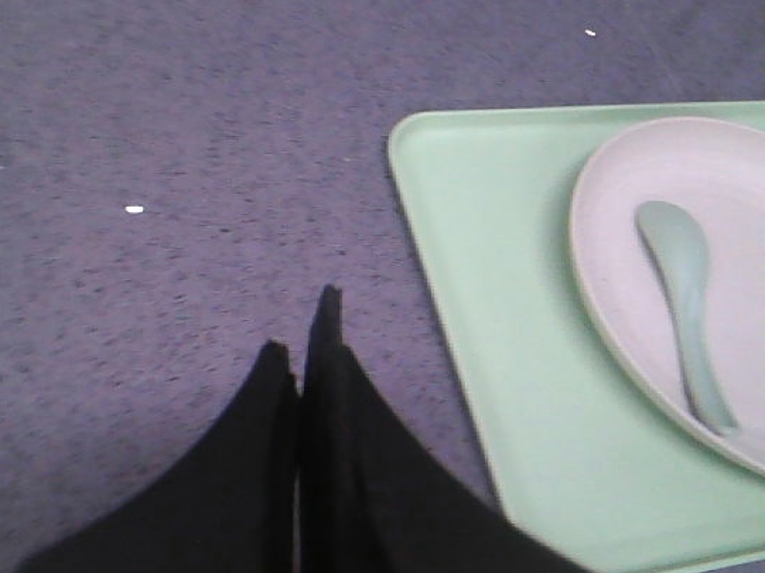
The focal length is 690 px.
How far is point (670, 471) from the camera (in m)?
0.334
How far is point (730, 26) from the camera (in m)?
0.546
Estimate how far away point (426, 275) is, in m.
0.363
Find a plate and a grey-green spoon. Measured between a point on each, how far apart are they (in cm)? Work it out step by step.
Plate: pixel (697, 163), depth: about 43.4 cm
Grey-green spoon: pixel (675, 239), depth: about 39.1 cm
Difference in the image plane: about 6.0 cm
Depth difference = 43.4 - 39.1 = 4.3 cm
Total distance = sqrt(difference in the image plane^2 + depth difference^2) = sqrt(6.0^2 + 4.3^2) = 7.4 cm
